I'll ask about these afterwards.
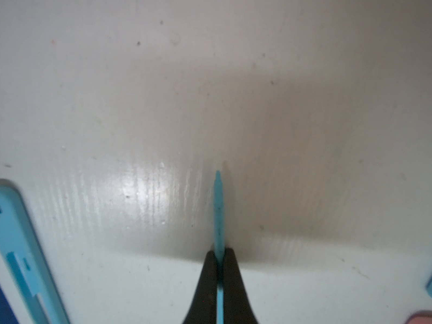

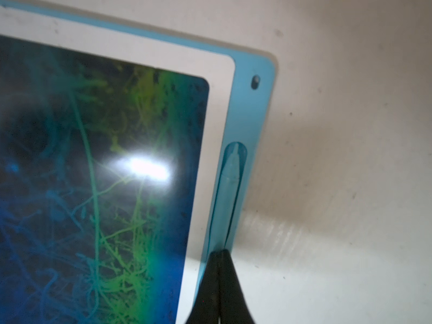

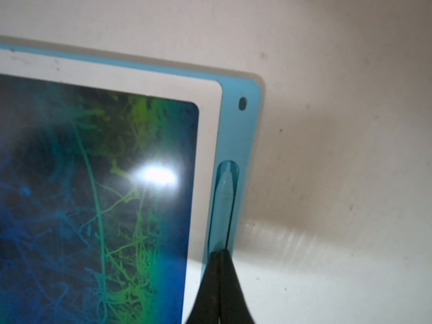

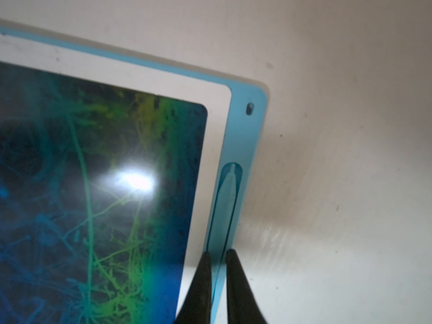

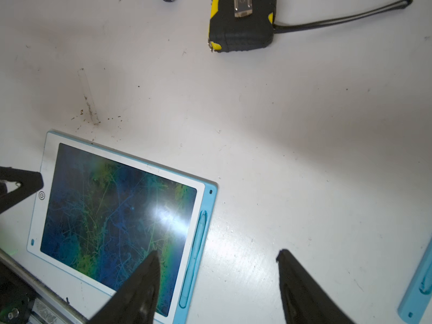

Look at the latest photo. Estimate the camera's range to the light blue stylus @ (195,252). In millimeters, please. about 234 mm
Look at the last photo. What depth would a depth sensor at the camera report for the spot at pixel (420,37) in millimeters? about 186 mm
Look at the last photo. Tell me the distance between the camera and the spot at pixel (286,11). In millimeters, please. about 211 mm
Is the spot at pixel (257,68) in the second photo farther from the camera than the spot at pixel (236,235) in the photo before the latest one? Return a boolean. false
